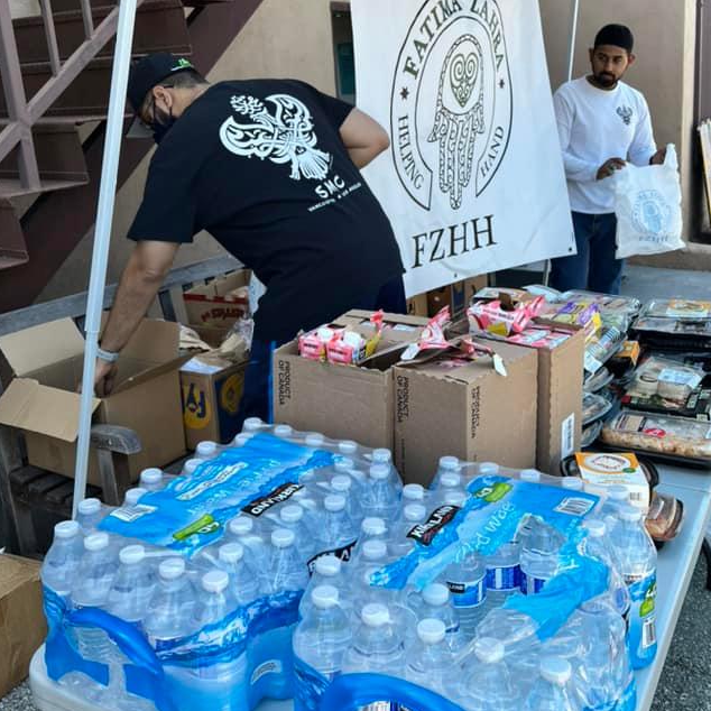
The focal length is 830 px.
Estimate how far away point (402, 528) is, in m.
1.46
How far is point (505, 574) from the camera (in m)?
1.32
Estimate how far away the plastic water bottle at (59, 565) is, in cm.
140.4
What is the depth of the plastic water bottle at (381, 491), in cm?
160.0
